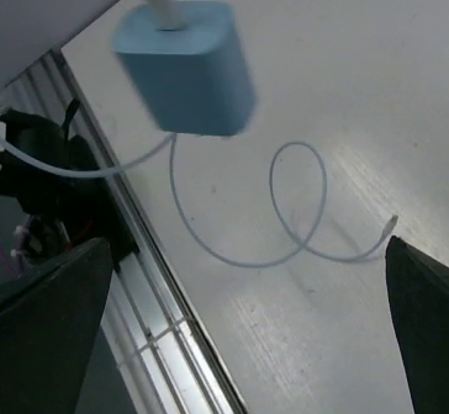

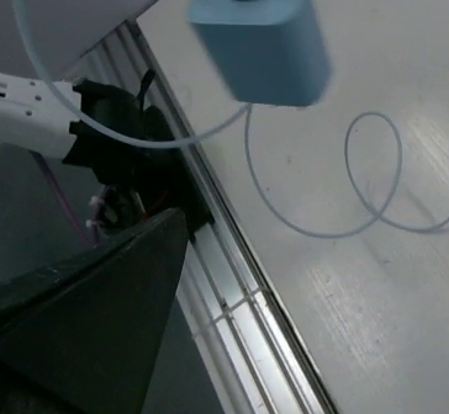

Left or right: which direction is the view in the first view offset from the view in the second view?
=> right
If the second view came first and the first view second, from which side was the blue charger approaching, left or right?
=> right
